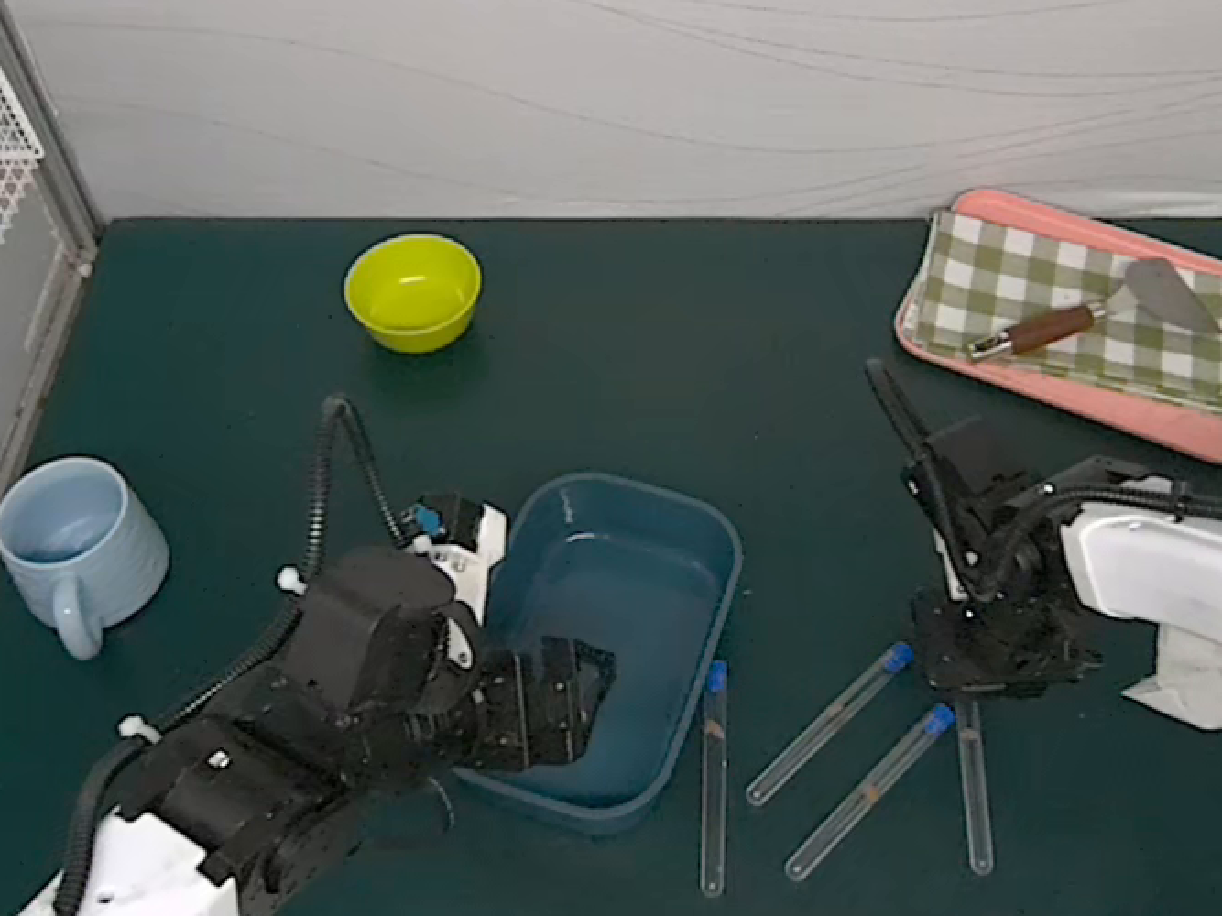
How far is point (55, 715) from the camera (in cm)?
91.9
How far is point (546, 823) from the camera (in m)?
0.860
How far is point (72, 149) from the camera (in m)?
1.198
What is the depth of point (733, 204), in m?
1.217
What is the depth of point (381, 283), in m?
1.141
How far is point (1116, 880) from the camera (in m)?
0.867
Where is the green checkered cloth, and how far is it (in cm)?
(970, 281), 119.0 cm
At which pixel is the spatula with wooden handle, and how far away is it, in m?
(1149, 288), 1.181 m
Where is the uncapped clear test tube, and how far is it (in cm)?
(711, 728), 91.7 cm
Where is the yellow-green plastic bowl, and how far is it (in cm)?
(409, 292), 114.6 cm
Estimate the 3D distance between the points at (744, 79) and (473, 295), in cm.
30.3
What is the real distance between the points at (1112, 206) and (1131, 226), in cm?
2.6
